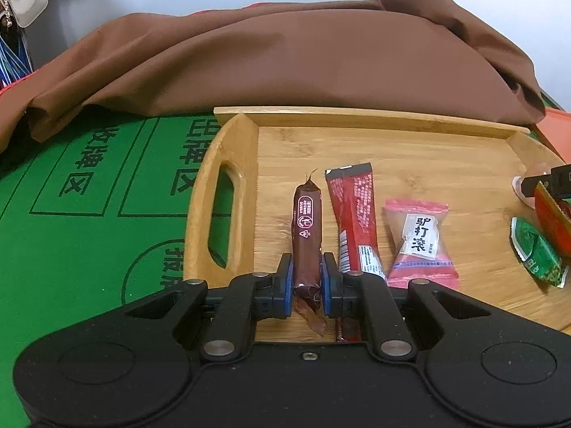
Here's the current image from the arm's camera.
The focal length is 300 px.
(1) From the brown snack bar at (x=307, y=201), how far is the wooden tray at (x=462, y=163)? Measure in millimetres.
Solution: 188mm
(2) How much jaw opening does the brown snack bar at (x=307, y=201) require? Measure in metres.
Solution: 0.014m
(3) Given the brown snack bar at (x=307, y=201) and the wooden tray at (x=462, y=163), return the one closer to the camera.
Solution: the brown snack bar
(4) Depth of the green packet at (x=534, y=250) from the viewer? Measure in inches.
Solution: 7.1in
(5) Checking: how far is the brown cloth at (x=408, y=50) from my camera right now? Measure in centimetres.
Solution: 35.3cm
